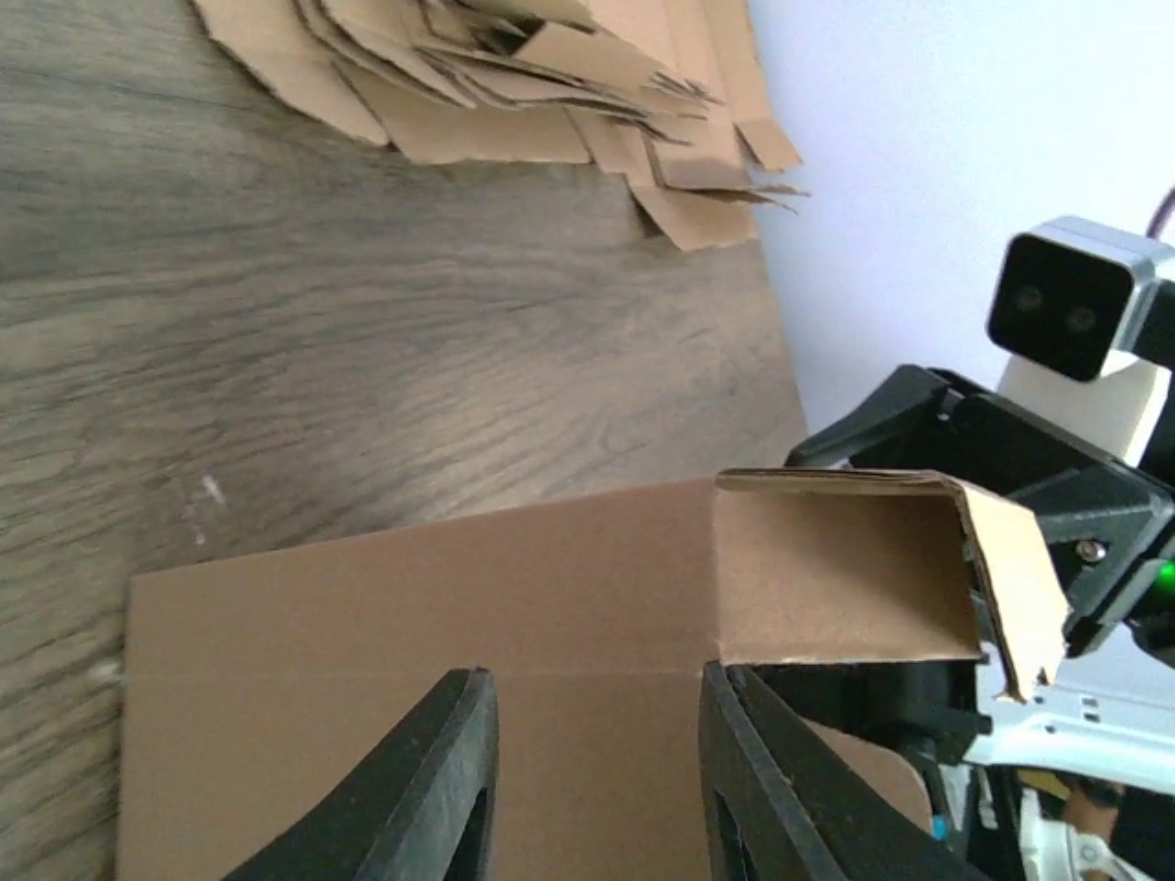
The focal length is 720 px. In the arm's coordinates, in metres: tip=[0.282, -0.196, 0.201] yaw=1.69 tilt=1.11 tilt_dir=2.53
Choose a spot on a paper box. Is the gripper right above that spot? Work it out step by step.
Paper box: at (276, 665)
Where the gripper would land: (65, 687)
Error right in the picture: about 0.016 m
Error up in the picture: about 0.005 m
Picture right, in the arm's axes = (cos(yaw), sin(yaw)) = (cos(1.69), sin(1.69)) = (-0.119, 0.993)
Picture up, in the arm's axes = (-sin(yaw), cos(yaw)) = (-0.993, -0.119)
Move = error right * picture right + error up * picture up = 0.016 * (-0.119, 0.993) + 0.005 * (-0.993, -0.119) = (-0.007, 0.015) m
New position = tip + move = (0.282, -0.196) + (-0.007, 0.015) = (0.275, -0.181) m
Distance to move = sqrt((-0.007)^2 + 0.015^2) = 0.017 m
Lined up (within 0.02 m)? 0.017 < 0.02, so yes
